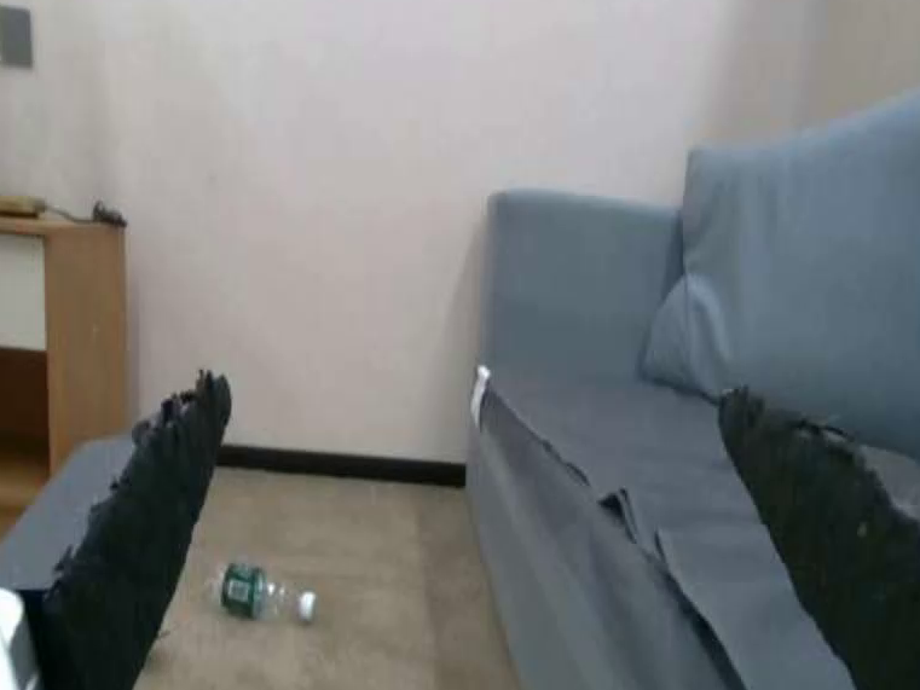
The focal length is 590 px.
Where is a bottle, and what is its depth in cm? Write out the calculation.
Pixel: (250, 593)
Opposite edges: (217, 585), (314, 605)
Apparent size = sqrt((314 - 217)**2 + (605 - 585)**2) = 99 px
Physical size ~ 16.0 cm
Depth = focal length * physical size / apparent size = 590 * 16.0 / 99 = 95.4 cm
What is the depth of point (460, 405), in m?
1.522
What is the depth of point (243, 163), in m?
1.380
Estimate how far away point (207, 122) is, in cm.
136.0
